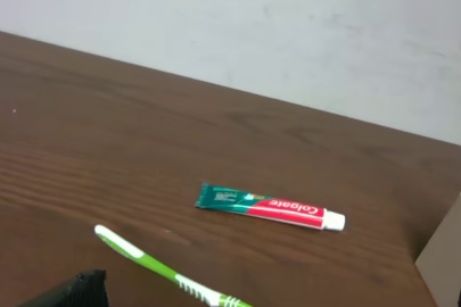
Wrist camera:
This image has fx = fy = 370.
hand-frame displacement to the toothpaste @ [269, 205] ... left by 0.8 cm / down by 13.3 cm / forward by 23.6 cm
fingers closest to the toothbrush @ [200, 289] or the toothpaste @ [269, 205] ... the toothbrush
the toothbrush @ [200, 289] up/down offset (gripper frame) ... down by 13.9 cm
